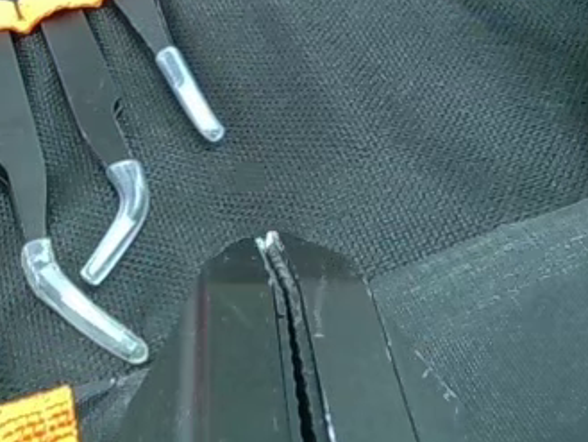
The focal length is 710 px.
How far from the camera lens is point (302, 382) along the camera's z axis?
6.8 cm

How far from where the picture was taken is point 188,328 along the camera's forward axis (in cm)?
7.3

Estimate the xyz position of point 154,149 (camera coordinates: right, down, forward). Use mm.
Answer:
(-23, -12, 115)

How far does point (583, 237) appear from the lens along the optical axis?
10.8 cm

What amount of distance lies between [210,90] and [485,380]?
0.063m

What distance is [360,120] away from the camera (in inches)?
4.62

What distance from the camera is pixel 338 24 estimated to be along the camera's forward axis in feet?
0.419

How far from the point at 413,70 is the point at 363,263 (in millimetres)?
38

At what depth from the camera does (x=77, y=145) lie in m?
0.114

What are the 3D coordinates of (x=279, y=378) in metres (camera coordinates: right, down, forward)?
(-0.001, 0.015, 0.067)

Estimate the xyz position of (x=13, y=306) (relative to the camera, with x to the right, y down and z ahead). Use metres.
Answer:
(-0.040, 0.012, 0.099)

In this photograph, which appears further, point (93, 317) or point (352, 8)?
point (352, 8)

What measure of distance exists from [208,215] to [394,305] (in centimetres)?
3.1

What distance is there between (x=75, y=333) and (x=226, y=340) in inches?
1.42

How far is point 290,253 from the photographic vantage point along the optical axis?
0.089m

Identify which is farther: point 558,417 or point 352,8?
point 352,8

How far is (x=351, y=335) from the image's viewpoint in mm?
73

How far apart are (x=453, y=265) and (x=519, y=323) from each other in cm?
1.2

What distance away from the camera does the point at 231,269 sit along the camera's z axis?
0.274 ft

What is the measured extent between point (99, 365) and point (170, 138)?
0.041 metres
